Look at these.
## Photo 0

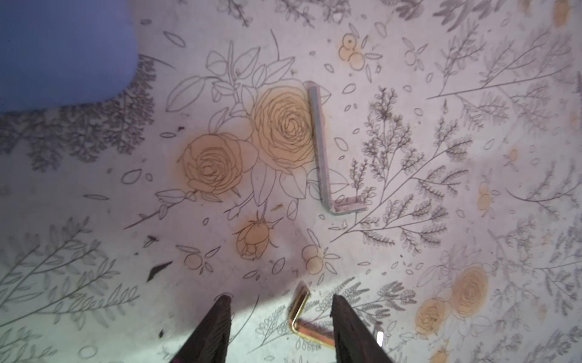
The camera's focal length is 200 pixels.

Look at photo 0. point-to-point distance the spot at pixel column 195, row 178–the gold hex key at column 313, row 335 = 4 in.
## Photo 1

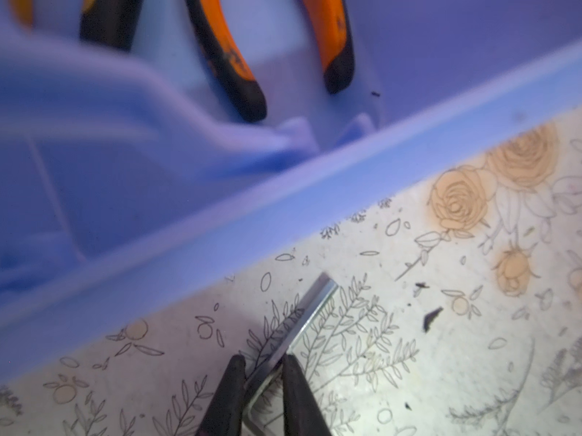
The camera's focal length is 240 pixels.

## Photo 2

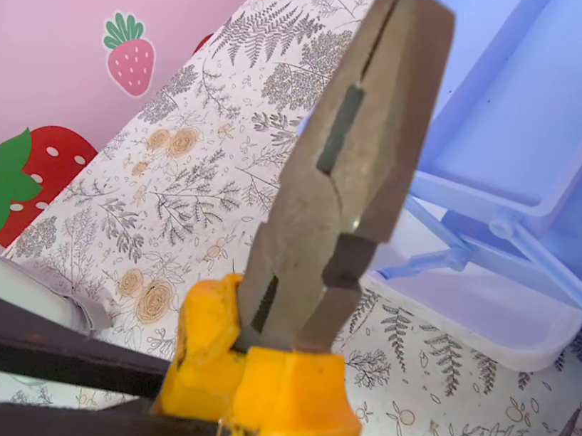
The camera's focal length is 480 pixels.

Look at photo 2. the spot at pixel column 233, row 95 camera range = 21 in.
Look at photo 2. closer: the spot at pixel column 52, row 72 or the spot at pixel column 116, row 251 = The spot at pixel column 116, row 251.
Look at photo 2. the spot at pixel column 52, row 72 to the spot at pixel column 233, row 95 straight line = 9 in.
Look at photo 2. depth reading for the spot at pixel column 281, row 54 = 21 in.
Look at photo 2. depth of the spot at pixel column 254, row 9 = 24 in.
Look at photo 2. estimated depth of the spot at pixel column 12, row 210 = 24 in.
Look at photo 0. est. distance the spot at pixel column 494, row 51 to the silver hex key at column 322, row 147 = 6 in.
